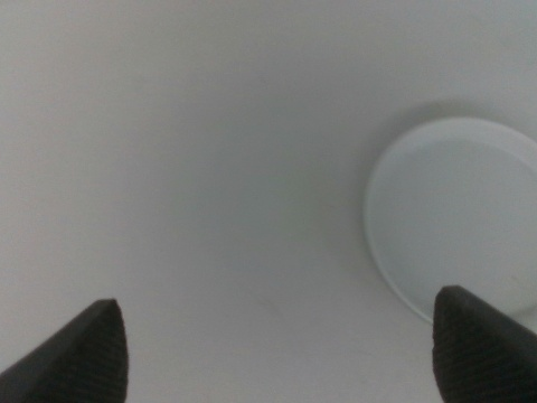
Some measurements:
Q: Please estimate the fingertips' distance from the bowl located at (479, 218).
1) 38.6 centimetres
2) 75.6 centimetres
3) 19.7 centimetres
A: 1)
